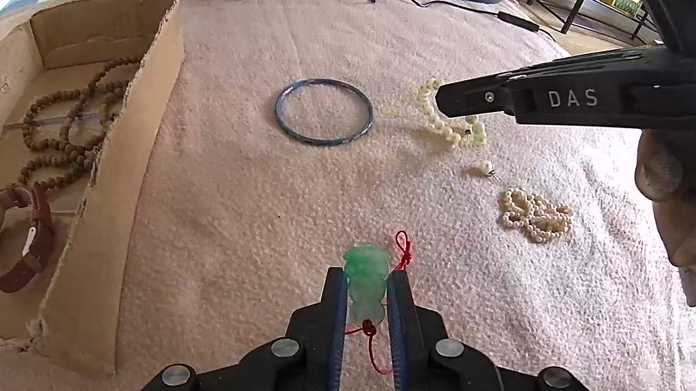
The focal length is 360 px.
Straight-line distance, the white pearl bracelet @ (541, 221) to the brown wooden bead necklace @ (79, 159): 30 centimetres.
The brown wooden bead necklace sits 16 centimetres from the camera.
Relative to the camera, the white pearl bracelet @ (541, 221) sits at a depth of 22 centimetres.
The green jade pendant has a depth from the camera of 12 centimetres.
